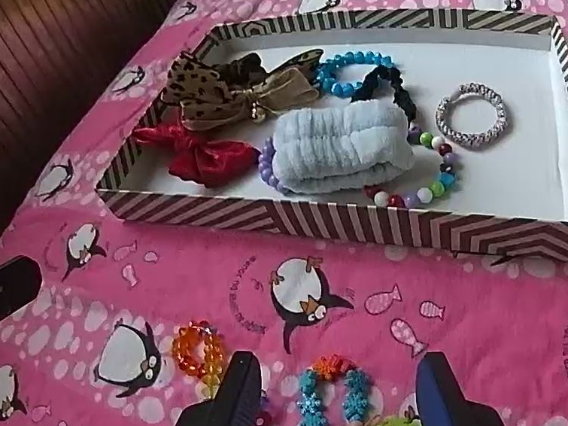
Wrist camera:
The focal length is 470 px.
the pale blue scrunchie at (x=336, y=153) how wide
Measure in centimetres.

Maybe 5.3 cm.

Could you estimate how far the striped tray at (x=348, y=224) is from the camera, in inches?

Somewhere near 10.3 in.

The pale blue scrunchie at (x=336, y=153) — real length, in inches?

That's around 3.2 in.

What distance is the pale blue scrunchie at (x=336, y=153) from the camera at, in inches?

Approximately 10.7 in.

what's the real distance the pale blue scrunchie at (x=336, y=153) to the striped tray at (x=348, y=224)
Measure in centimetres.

My estimate is 4.4 cm.

